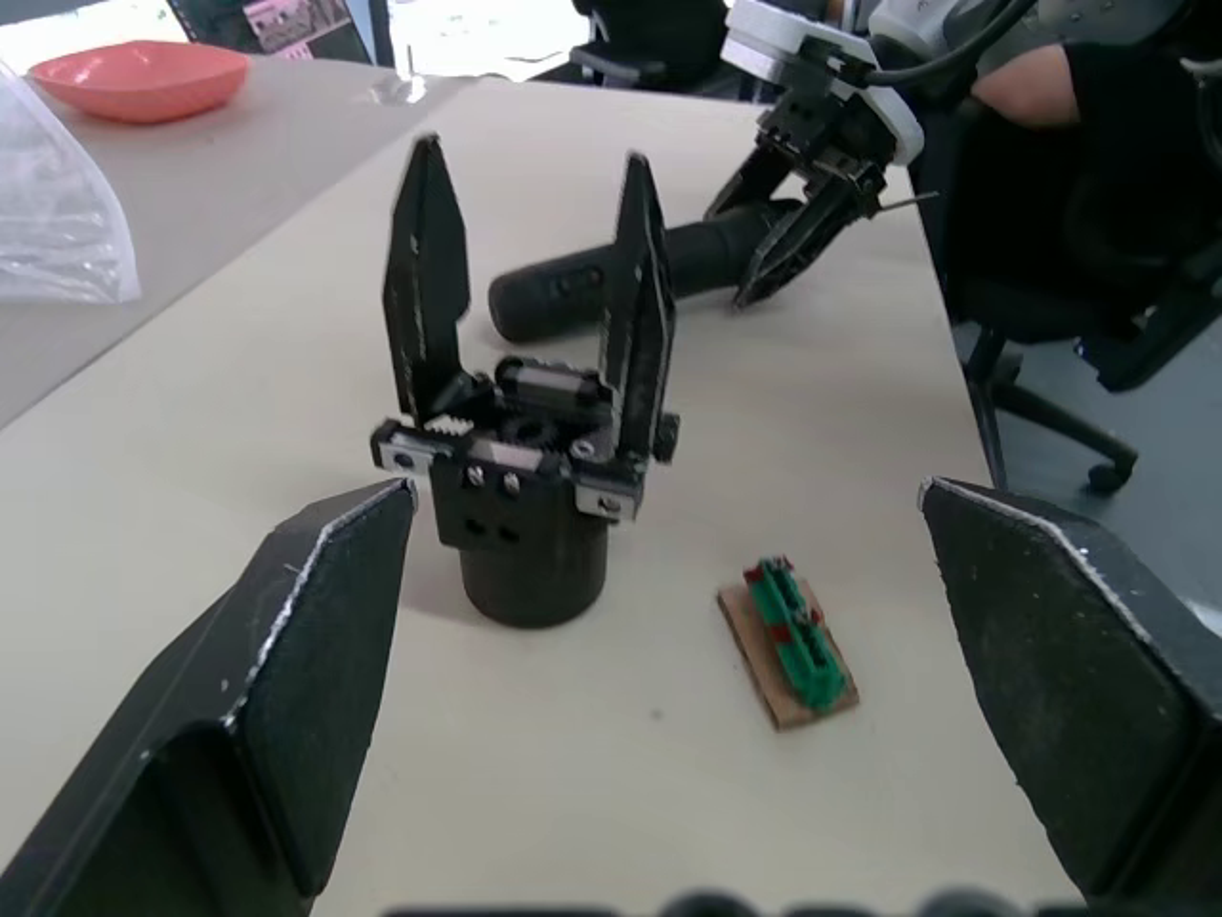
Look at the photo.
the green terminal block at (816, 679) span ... 0.05 m
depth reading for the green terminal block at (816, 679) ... 0.21 m
